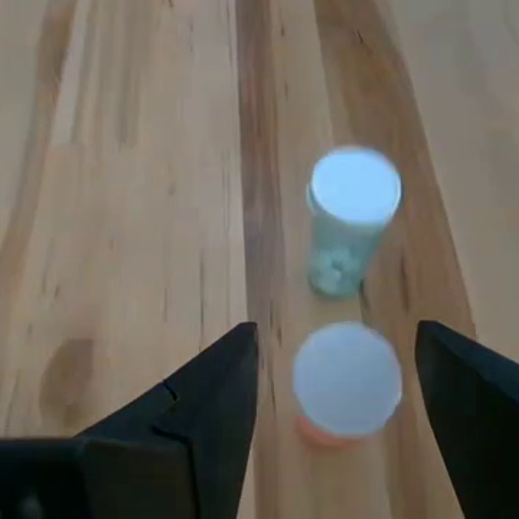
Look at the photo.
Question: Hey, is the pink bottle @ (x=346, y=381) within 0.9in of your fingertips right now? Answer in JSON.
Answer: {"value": true}

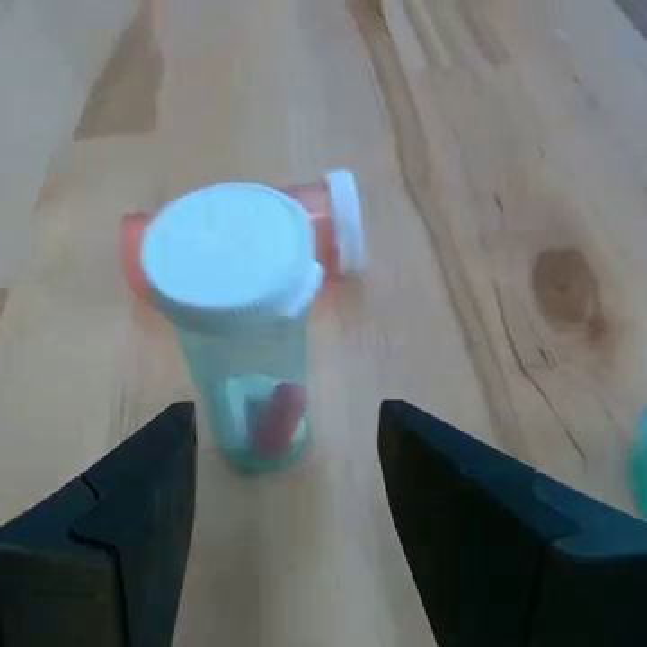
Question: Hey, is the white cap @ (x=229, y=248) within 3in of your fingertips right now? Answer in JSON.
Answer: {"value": true}

